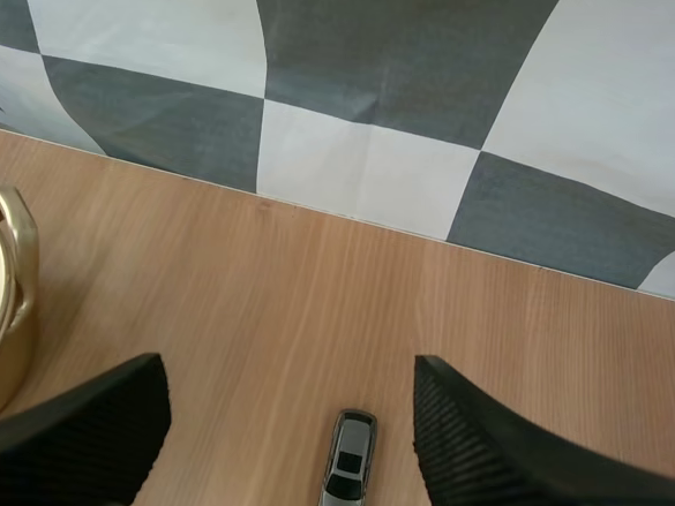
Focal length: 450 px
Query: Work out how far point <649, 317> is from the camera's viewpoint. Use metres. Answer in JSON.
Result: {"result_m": 0.337}
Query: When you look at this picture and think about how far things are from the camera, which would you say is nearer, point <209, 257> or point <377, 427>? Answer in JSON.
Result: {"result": "point <377, 427>"}
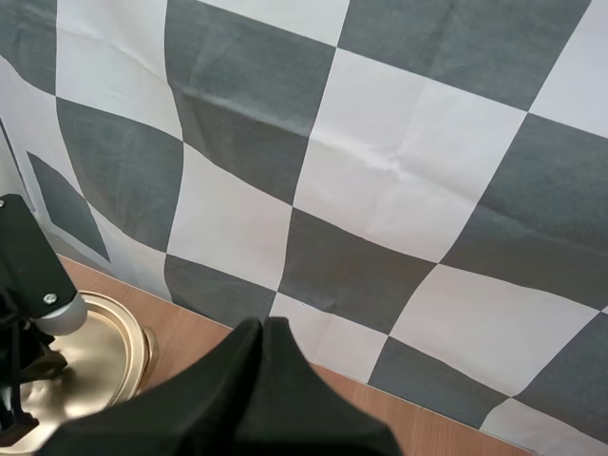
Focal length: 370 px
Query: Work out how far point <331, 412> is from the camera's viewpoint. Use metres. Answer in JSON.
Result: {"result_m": 0.060}
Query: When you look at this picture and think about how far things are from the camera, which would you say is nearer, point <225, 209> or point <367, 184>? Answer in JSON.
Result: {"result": "point <367, 184>"}
